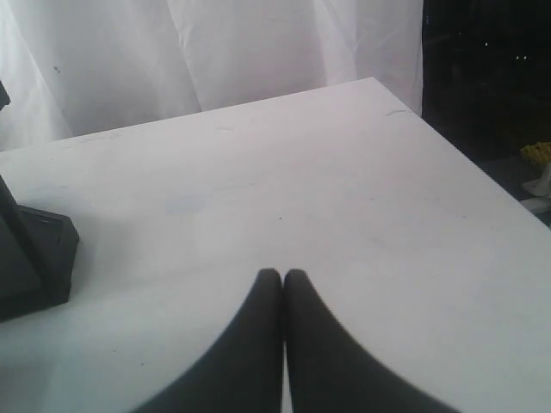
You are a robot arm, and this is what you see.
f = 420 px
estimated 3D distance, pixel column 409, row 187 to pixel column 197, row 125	347 mm
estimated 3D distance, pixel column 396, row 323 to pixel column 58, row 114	619 mm
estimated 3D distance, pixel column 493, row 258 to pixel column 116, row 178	430 mm
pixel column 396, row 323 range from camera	300 mm
